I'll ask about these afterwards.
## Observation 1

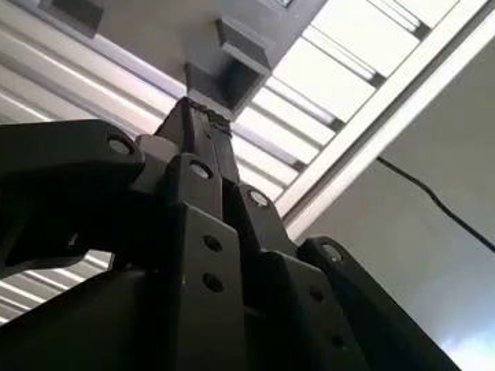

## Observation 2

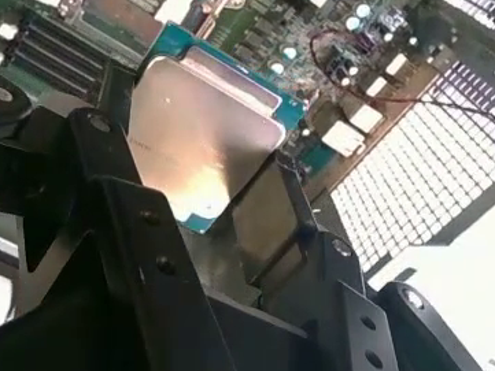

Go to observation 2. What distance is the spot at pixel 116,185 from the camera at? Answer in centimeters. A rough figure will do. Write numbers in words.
nine centimetres
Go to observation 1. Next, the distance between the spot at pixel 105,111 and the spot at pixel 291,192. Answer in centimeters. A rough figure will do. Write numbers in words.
fifteen centimetres
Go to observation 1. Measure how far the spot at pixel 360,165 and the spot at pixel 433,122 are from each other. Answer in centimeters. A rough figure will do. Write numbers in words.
one hundred six centimetres
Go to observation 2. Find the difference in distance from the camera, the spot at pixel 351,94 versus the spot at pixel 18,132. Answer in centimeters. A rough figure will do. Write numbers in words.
twenty-five centimetres
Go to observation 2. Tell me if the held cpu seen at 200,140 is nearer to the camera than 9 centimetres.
nope
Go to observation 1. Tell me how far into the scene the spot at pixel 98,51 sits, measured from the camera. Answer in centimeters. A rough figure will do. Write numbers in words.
thirty-three centimetres
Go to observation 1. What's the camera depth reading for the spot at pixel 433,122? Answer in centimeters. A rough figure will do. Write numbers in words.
one hundred thirty-eight centimetres
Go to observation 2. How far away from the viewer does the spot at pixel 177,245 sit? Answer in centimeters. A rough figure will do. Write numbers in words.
eight centimetres
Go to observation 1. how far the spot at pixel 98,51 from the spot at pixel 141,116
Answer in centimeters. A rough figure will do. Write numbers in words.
five centimetres
